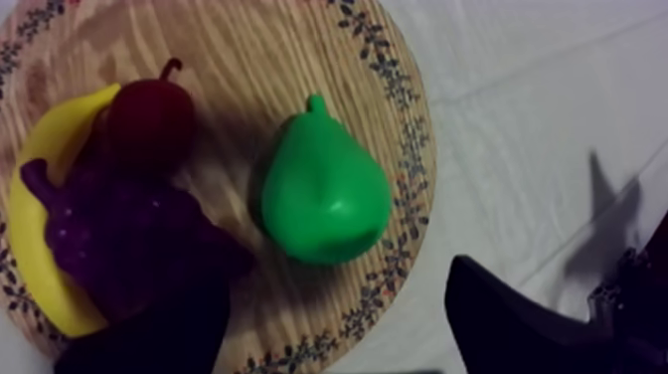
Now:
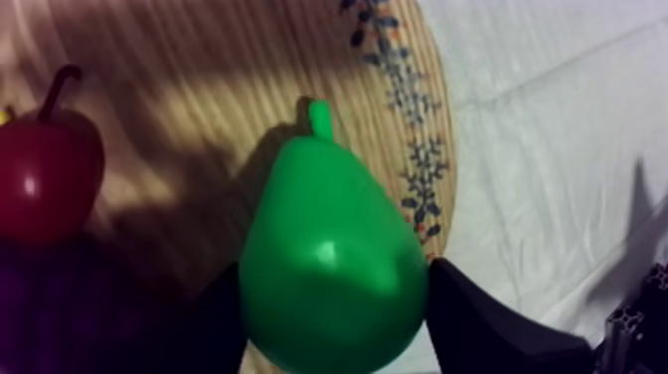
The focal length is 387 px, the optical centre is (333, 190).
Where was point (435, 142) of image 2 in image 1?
[418, 121]
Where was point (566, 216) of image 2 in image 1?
[530, 192]
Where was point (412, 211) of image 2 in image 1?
[406, 170]
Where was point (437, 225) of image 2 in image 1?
[425, 181]
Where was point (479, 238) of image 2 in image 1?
[460, 202]
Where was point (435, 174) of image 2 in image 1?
[420, 143]
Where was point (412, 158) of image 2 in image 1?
[403, 132]
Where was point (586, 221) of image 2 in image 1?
[550, 199]
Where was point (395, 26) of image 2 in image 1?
[387, 46]
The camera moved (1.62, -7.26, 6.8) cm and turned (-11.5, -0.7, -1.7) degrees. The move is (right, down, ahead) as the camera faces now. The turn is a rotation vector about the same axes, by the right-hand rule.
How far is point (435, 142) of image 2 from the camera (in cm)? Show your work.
In image 1: (418, 121)
Lens distortion: small
Without the rotation = (418, 121) rotated by (11.5, 0.7, 1.7) degrees = (431, 39)
Disparity in y = 39 − 142 = -103 px
Pixels from centre = 39 − 190 = -151 px
Depth = (focal length × move down − pixels from centre × move ahead) ÷ disparity = (387 × (-7.26) − (-151) × 6.8) ÷ (-103) = (-2809.62 − (-1026.8)) ÷ (-103) = -1782.82 ÷ (-103) = 17.3 cm
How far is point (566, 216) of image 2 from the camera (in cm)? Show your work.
In image 1: (530, 192)
Lens distortion: too large to triangulate
Estimated depth ≈ 23.3 cm
